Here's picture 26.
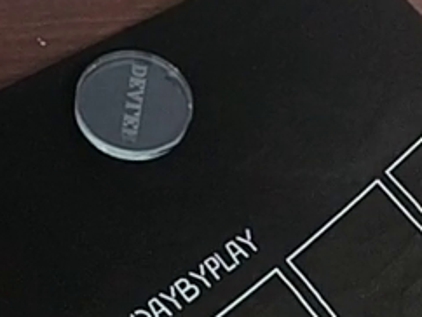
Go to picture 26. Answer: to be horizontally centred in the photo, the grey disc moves right.
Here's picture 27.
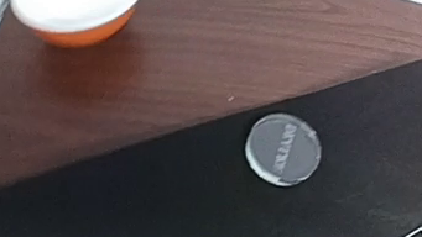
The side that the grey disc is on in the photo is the right.
